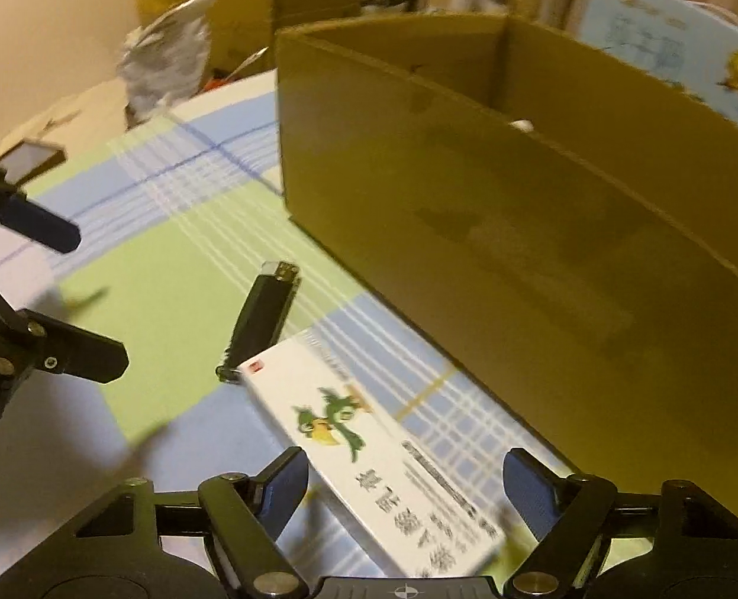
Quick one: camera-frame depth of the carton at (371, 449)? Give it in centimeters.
15.9
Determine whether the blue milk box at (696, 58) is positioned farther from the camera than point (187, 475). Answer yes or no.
yes
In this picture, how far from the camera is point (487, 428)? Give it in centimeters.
19.7
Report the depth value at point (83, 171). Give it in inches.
13.4
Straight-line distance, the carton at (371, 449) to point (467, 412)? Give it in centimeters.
6.3
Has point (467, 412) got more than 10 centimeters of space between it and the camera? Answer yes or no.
yes
